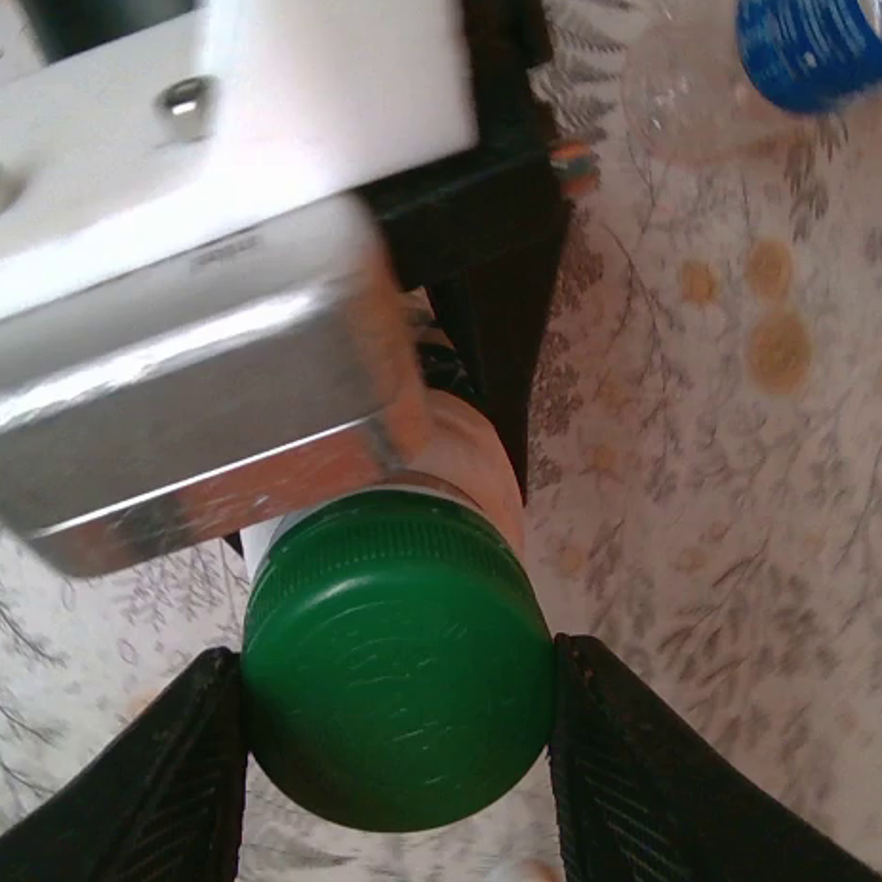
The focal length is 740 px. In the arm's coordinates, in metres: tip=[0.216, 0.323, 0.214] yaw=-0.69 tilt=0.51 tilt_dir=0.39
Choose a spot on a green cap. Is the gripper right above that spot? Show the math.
Green cap: pixel (397, 682)
Going straight down, the gripper lands at: (395, 680)
Gap right in the image ≈ -0.001 m
Gap up in the image ≈ 0.002 m
Image right, in the arm's axes = (cos(yaw), sin(yaw)) = (cos(-0.69), sin(-0.69)) = (0.771, -0.637)
Image up, in the arm's axes = (-sin(yaw), cos(yaw)) = (0.637, 0.771)
Move = gap right * image right + gap up * image up = -0.001 * (0.771, -0.637) + 0.002 * (0.637, 0.771) = (0.001, 0.002) m
Target = tip + move = (0.216, 0.323) + (0.001, 0.002) = (0.217, 0.325) m
Distance to move = sqrt(0.001^2 + 0.002^2) = 0.002 m
Lined up (within 0.02 m)? 0.002 < 0.02, so yes
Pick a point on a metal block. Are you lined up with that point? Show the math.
Metal block: pixel (149, 416)
Going straight down, the gripper lands at: (395, 680)
Gap right in the image ≈ -0.028 m
Gap up in the image ≈ 0.034 m
Image right, in the arm's axes = (cos(yaw), sin(yaw)) = (cos(-0.69), sin(-0.69)) = (0.771, -0.637)
Image up, in the arm's axes = (-sin(yaw), cos(yaw)) = (0.637, 0.771)
Move = gap right * image right + gap up * image up = -0.028 * (0.771, -0.637) + 0.034 * (0.637, 0.771) = (0.000, 0.044) m
Target = tip + move = (0.216, 0.323) + (0.000, 0.044) = (0.216, 0.367) m
Distance to move = sqrt(0.000^2 + 0.044^2) = 0.044 m
Lined up (within 0.02 m)? 0.044 >= 0.02, so no
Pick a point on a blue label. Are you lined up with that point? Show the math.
Blue label: pixel (812, 29)
Going straight down, the gripper lands at: (395, 680)
Gap right in the image ≈ 0.162 m
Gap up in the image ≈ 0.151 m
Image right, in the arm's axes = (cos(yaw), sin(yaw)) = (cos(-0.69), sin(-0.69)) = (0.771, -0.637)
Image up, in the arm's axes = (-sin(yaw), cos(yaw)) = (0.637, 0.771)
Move = gap right * image right + gap up * image up = 0.162 * (0.771, -0.637) + 0.151 * (0.637, 0.771) = (0.221, 0.013) m
Target = tip + move = (0.216, 0.323) + (0.221, 0.013) = (0.437, 0.336) m
Distance to move = sqrt(0.221^2 + 0.013^2) = 0.221 m
Lined up (within 0.02 m)? 0.221 >= 0.02, so no
